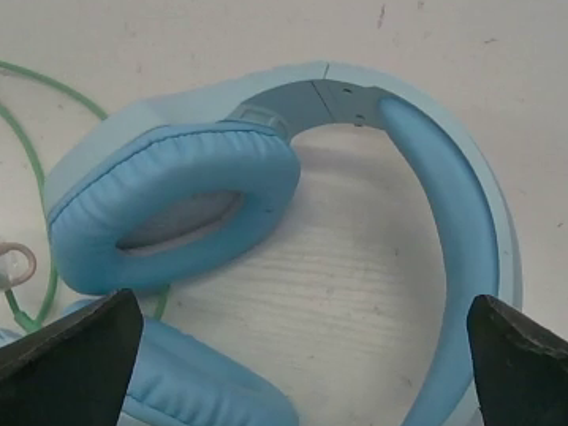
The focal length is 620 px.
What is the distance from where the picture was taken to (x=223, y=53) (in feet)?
1.181

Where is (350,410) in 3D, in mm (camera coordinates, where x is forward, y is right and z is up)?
(302, 33, -98)

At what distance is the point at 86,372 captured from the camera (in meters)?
0.123

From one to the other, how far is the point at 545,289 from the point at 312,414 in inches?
5.34

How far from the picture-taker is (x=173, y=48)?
36.3 cm

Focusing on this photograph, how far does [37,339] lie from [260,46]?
0.274 m

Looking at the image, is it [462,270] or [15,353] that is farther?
[462,270]

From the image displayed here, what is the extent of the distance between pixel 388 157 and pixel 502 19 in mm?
109

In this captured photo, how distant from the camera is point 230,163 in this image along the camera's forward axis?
0.841 feet

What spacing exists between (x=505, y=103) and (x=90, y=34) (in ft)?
0.786

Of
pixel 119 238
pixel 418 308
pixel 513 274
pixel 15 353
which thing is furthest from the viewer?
pixel 418 308

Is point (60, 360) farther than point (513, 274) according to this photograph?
No

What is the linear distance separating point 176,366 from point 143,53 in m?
0.201

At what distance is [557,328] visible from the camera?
1.000ft

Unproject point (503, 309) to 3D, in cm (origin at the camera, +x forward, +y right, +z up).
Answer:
(13.3, 4.9, -2.1)

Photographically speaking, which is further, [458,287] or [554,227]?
[554,227]

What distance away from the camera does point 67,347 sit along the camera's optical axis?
114 millimetres

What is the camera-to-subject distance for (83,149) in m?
0.259

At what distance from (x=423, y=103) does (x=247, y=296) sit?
0.446 feet

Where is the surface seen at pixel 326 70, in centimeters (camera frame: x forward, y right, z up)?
(26.1, 1.8, 5.9)

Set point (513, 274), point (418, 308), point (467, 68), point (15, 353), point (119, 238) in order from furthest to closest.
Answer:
point (467, 68) → point (418, 308) → point (119, 238) → point (513, 274) → point (15, 353)

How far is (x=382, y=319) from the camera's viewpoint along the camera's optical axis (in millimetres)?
313

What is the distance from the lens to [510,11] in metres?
0.355
